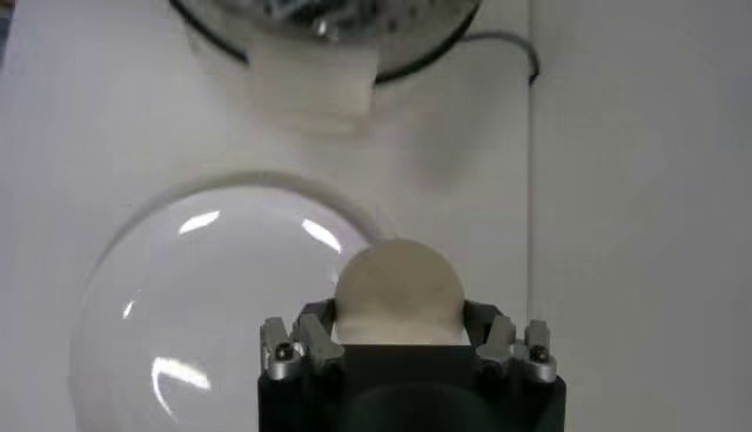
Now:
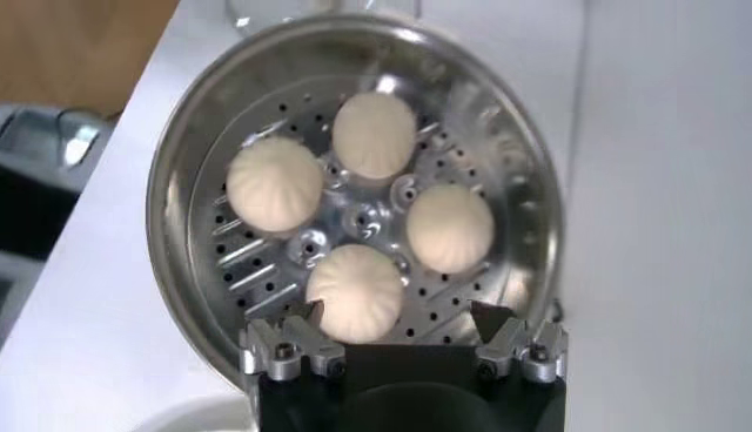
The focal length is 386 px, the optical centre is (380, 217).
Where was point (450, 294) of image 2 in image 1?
out of view
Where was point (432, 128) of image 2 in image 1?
out of view
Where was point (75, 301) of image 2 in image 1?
[45, 101]
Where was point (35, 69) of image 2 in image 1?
out of view
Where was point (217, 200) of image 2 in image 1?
out of view
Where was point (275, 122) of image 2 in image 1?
out of view
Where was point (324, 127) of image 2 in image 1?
out of view
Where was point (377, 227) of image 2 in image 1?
out of view
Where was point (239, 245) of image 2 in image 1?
out of view
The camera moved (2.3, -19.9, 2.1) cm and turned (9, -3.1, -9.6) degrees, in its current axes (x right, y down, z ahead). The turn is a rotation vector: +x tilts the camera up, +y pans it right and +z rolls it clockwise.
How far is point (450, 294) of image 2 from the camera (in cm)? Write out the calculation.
Match in image 1: out of view, so can't triangulate
Estimated depth ≈ 33.7 cm
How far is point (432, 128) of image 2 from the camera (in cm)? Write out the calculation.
Match in image 1: out of view, so can't triangulate
Estimated depth ≈ 36.5 cm
